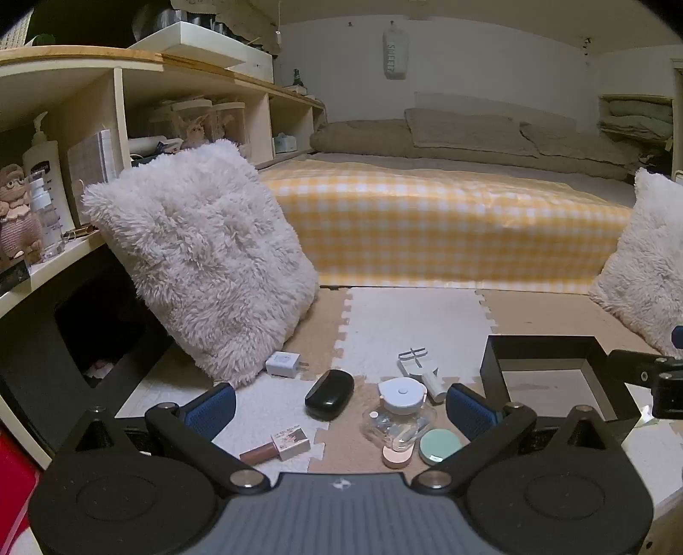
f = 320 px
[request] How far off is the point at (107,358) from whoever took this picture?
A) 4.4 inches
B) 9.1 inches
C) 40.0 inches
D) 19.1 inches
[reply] D
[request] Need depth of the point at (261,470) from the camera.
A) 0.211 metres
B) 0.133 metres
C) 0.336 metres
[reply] C
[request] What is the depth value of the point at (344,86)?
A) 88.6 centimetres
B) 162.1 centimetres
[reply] B
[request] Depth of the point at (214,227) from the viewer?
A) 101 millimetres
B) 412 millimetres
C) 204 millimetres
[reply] B
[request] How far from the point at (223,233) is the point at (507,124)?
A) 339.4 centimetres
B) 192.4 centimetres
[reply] B
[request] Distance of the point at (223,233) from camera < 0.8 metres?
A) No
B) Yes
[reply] B
